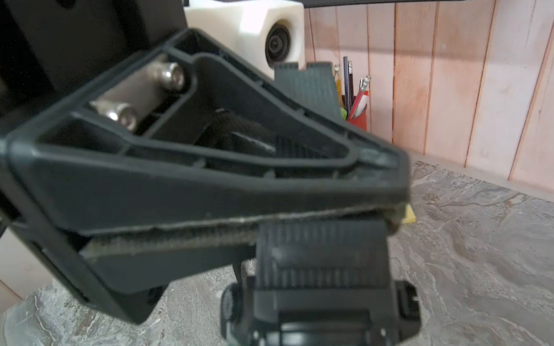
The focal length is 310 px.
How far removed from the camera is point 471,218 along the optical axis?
16.06 inches

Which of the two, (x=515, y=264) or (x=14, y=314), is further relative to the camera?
(x=14, y=314)

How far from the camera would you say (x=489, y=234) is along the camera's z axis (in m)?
0.38

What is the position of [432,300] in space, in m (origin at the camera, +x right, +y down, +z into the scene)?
(0.176, 0.135, 0.335)

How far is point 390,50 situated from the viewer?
54.4 cm

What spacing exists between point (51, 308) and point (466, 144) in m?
0.71

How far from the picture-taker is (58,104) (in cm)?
7.4

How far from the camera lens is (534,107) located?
409 mm

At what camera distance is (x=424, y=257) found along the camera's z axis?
0.38 metres

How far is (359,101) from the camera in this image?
439mm

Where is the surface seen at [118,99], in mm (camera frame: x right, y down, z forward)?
(-40, -17, 80)

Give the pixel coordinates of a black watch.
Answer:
[319,319]

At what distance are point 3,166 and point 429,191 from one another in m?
0.50

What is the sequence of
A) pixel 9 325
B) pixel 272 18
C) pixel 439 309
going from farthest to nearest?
pixel 9 325 → pixel 439 309 → pixel 272 18

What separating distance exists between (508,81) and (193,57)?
48.4 centimetres

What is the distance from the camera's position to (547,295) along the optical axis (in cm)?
30.7

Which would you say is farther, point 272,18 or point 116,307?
point 272,18

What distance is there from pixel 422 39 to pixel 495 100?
0.460 ft
